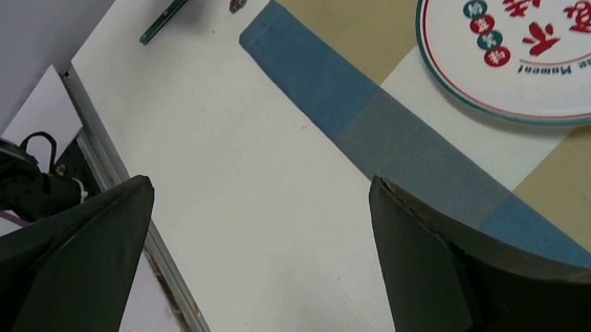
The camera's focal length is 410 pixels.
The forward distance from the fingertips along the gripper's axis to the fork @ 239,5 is 36.9 cm.
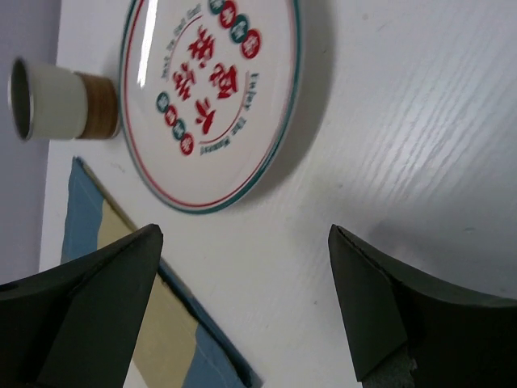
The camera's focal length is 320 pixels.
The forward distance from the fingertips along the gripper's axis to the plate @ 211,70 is 14.2 cm.
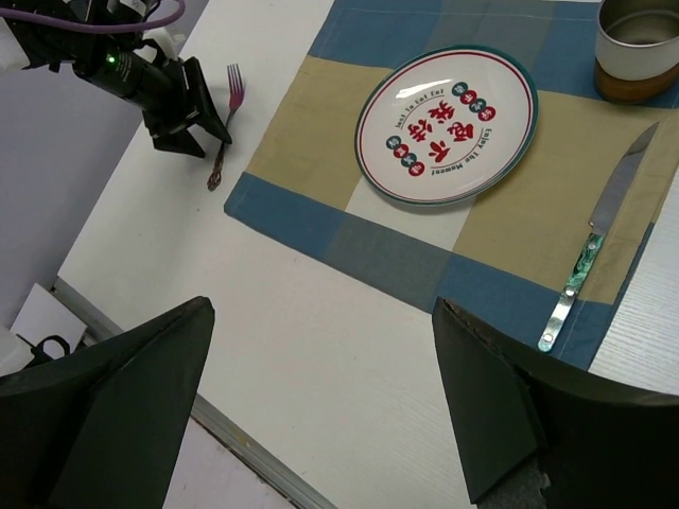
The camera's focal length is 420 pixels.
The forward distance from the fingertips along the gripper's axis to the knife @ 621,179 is 21.5 cm.
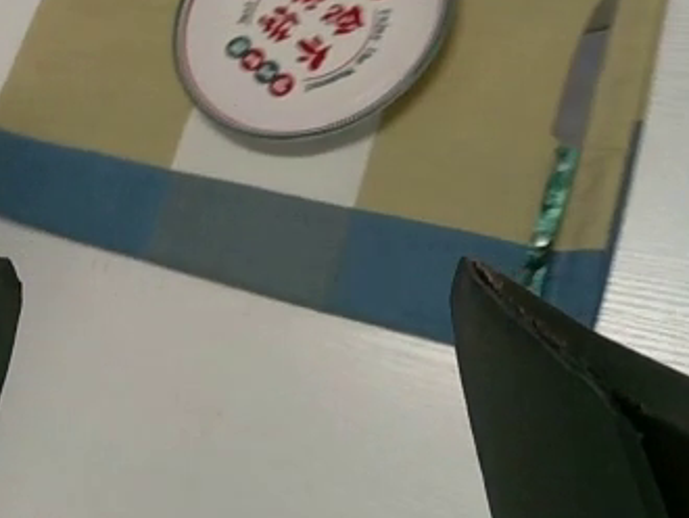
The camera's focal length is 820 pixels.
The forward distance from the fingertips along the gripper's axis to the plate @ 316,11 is 37.7 cm.
